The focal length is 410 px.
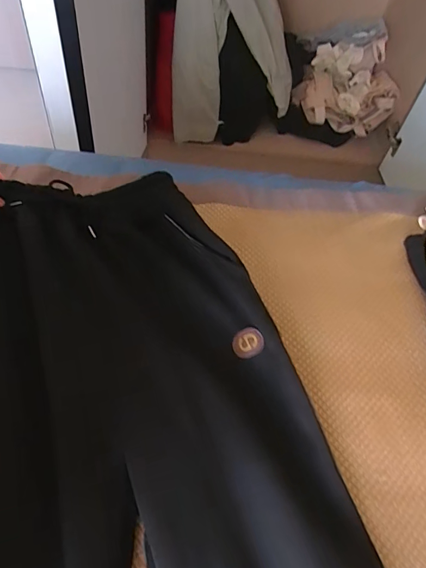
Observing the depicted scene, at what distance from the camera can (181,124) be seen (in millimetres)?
1174

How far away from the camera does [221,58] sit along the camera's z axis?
39.56 inches

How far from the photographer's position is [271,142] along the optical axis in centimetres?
127.6

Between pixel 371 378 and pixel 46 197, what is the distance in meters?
0.454

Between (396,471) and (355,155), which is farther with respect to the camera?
(355,155)

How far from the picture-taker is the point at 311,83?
121.5 centimetres

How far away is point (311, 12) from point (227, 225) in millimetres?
1223

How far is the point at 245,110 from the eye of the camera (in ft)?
3.827

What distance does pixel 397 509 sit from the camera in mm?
417

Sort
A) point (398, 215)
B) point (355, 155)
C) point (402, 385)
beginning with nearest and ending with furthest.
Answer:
point (402, 385) → point (398, 215) → point (355, 155)

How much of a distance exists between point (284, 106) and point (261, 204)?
0.721m

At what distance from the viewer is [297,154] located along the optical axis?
1.300 m

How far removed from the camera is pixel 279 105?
1177mm

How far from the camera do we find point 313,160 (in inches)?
51.41

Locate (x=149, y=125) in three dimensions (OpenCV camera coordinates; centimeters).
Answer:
(-19.0, -47.8, 117.6)

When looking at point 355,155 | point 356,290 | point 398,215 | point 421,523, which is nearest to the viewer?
point 421,523

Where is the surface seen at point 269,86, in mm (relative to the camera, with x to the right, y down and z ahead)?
(155, -559, 1117)

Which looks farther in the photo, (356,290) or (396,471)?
(356,290)

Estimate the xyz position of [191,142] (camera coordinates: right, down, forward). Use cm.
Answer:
(-6.8, -44.6, 124.1)

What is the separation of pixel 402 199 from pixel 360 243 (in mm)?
124

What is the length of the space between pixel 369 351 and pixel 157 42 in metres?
0.934

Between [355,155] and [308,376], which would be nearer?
[308,376]

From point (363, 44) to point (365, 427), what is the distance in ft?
4.074
